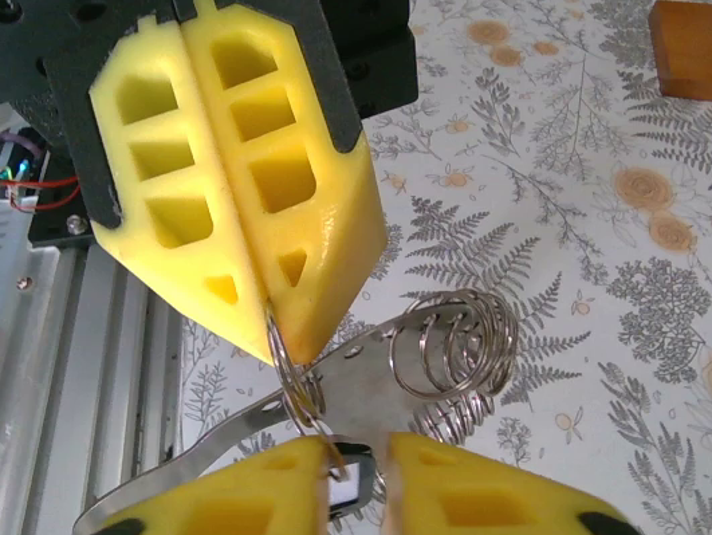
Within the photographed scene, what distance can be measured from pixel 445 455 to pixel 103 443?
259 mm

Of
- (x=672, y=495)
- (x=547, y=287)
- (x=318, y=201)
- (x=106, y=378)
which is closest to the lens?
(x=318, y=201)

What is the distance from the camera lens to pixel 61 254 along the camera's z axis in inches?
13.84

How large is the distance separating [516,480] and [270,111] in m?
0.072

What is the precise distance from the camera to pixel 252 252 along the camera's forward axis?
88mm

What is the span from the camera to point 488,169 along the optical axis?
0.383 meters

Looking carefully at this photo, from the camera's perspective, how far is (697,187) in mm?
366

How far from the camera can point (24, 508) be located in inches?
10.25

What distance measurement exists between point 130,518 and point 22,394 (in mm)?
284

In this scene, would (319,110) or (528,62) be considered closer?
(319,110)

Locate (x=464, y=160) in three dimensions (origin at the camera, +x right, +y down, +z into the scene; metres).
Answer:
(0.081, -0.080, 0.390)

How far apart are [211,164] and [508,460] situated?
23.5cm

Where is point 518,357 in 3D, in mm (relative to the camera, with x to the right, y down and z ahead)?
(92, 51, 298)

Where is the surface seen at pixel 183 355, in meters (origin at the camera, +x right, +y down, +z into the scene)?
(-0.102, 0.052, 0.308)

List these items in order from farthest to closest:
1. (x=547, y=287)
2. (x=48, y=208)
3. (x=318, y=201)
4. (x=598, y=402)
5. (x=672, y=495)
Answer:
1. (x=48, y=208)
2. (x=547, y=287)
3. (x=598, y=402)
4. (x=672, y=495)
5. (x=318, y=201)

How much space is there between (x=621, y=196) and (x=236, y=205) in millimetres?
345

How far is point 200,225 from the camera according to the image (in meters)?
0.097

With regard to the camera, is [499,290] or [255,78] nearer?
[255,78]

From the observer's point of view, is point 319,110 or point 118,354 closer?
point 319,110

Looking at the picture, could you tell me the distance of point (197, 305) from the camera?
0.088 meters

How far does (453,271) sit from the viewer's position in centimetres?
33.4

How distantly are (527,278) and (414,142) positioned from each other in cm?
14.1

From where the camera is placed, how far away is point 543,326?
12.18 inches
